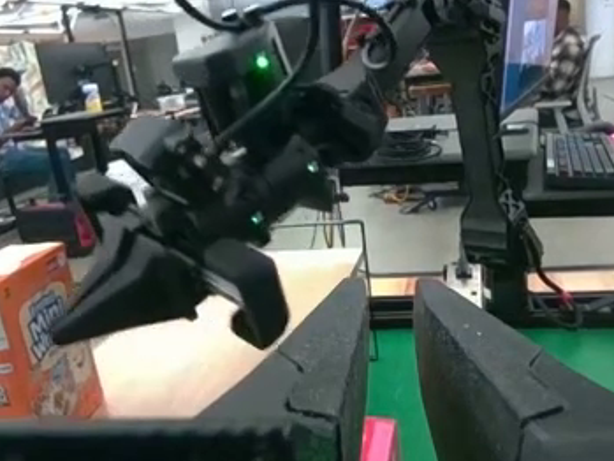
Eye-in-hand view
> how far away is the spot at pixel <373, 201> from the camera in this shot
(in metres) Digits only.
4.295
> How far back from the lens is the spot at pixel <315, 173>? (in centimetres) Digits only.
41.7
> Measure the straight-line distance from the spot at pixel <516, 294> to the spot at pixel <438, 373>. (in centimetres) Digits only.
68.7
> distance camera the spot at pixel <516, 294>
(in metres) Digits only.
0.724
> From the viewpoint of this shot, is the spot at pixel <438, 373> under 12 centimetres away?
yes
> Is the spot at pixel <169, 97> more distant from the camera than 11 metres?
no
